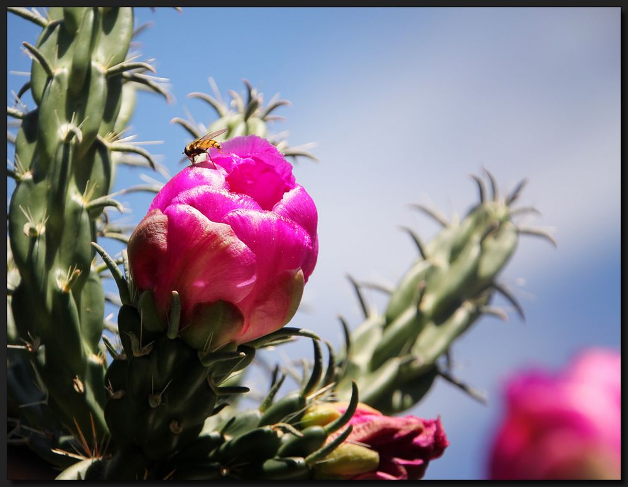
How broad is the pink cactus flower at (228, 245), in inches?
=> ~1.7 inches.
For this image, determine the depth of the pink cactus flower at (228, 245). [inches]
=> ~9.0 inches.
